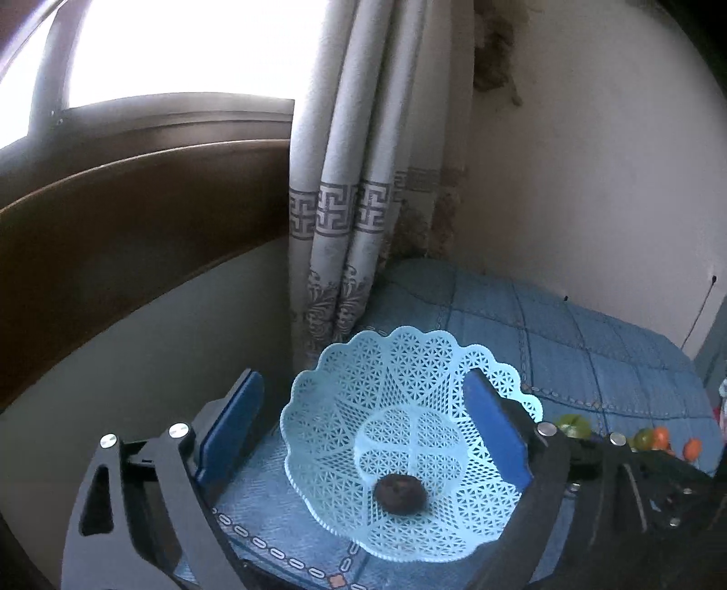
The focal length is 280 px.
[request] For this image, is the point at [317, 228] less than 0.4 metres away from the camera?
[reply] yes
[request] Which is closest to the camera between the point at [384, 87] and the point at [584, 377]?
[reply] the point at [384, 87]
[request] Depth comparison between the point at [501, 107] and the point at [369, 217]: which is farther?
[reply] the point at [501, 107]
